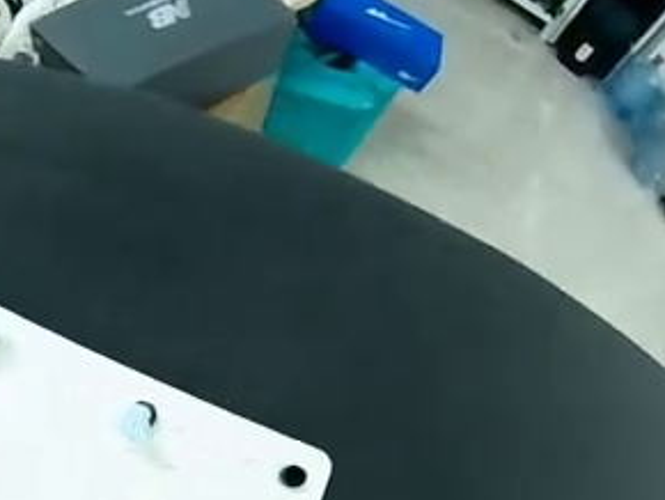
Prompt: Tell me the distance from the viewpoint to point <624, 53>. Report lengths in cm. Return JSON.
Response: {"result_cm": 235.9}

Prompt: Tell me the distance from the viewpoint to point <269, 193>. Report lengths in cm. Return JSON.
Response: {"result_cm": 31.7}

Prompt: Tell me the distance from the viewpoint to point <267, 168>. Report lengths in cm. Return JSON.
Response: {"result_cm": 32.8}

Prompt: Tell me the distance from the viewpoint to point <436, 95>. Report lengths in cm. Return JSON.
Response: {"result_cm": 181.0}

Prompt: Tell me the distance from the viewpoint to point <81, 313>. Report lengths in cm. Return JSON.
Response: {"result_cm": 23.8}

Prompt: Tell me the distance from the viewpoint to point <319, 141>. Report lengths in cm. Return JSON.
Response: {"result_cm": 118.8}

